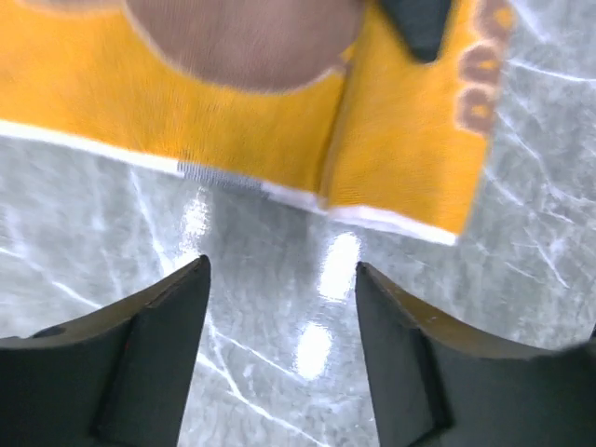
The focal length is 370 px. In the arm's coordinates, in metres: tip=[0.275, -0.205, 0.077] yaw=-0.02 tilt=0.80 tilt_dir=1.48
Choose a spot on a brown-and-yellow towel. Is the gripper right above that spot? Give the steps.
Brown-and-yellow towel: pixel (299, 101)
Going straight down, the gripper lands at: (279, 246)
Error right in the picture ≈ 0.009 m
Error up in the picture ≈ 0.080 m
Picture right, in the arm's axes = (cos(yaw), sin(yaw)) = (cos(-0.02), sin(-0.02)) = (1.000, -0.020)
Picture up, in the arm's axes = (-sin(yaw), cos(yaw)) = (0.020, 1.000)
Move = error right * picture right + error up * picture up = 0.009 * (1.000, -0.020) + 0.080 * (0.020, 1.000) = (0.011, 0.080) m
Target = tip + move = (0.275, -0.205) + (0.011, 0.080) = (0.286, -0.125) m
Distance to move = sqrt(0.011^2 + 0.080^2) = 0.081 m
Lined up (within 0.02 m)? 0.081 >= 0.02, so no
